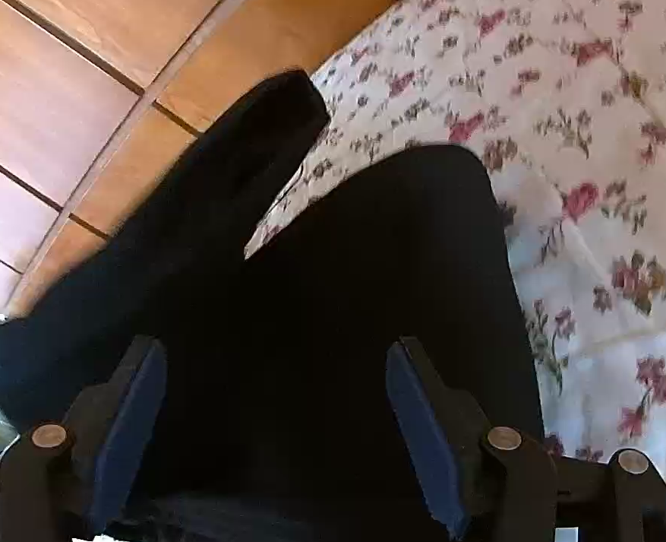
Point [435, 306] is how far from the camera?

0.187 metres.

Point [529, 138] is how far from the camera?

0.235 metres.

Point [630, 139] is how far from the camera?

0.183 metres.

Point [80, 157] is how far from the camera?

0.731 metres.

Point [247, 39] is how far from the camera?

0.560 metres.

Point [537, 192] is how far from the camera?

0.213 metres.

